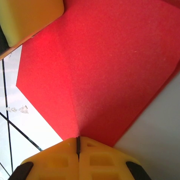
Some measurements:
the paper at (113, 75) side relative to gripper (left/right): Right
